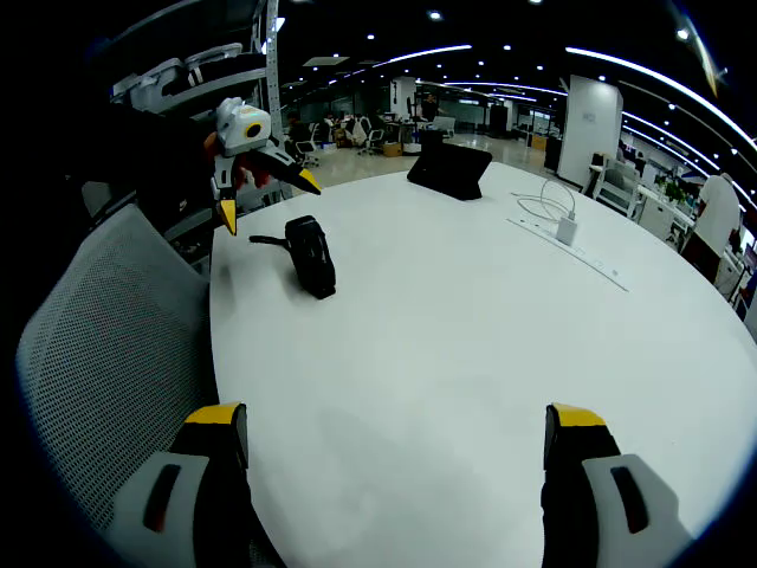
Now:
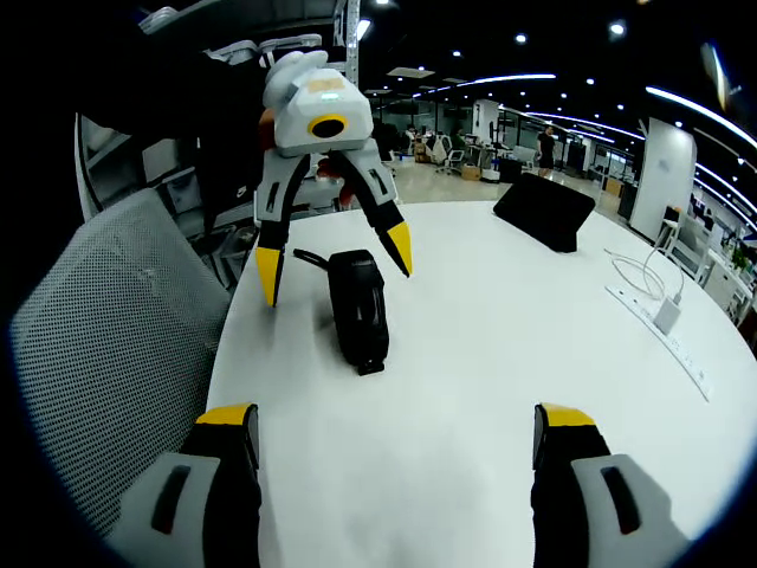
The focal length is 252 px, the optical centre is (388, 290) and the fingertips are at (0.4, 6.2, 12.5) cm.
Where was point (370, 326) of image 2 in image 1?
[321, 261]
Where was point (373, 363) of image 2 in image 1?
[327, 290]
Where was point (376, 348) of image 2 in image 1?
[327, 277]
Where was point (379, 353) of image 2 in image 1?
[330, 281]
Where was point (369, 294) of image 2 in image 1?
[316, 239]
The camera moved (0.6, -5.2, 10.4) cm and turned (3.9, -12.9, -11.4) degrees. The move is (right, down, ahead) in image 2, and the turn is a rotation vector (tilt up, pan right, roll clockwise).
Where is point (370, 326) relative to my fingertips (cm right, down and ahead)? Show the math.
Match in image 1: (321, 261)
Lens distortion: small
Without the rotation = (321, 261) rotated by (-3.9, 12.9, 11.4) degrees = (384, 272)
Parallax in y = 272 - 326 = -54 px
Pixels from centre = 272 - 290 = -18 px
Depth = (focal length * move down - pixels from centre * move ahead) / parallax = (252 * (-5.2) - (-18) * 10.4) / (-54) = (-1310.4 - (-187.2)) / (-54) = -1123.2 / (-54) = 20.8 cm
Right of the camera = (x - centre x) * depth / focal length = (370 - 388) * 20.8 / 252 = -1.5 cm
Down from the camera = (y - centre y) * depth / focal length = (326 - 290) * 20.8 / 252 = 3.0 cm
From the fingertips = (right, down, depth) - fingertips = (-1.5, 3.0, 20.8) - (0.4, 6.2, 12.5) = (-1.9, -3.2, 8.3) cm
Would closing now pinch that exact spot? no
